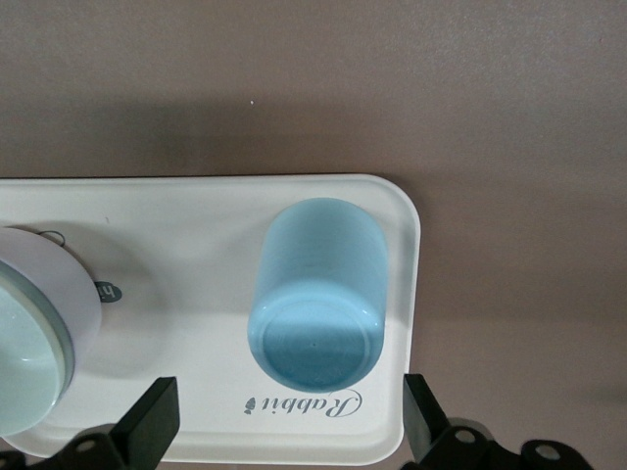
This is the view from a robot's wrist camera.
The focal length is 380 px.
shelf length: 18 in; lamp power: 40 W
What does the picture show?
A white tray holding a light blue cup and a pale rounded container sits on a brownish surface, with black gripper fingers at the bottom edge.
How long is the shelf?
The shelf is 18 in long.
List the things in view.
Tray, blue cup, pale container, black gripper fingers
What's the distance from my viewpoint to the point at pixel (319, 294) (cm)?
14.0
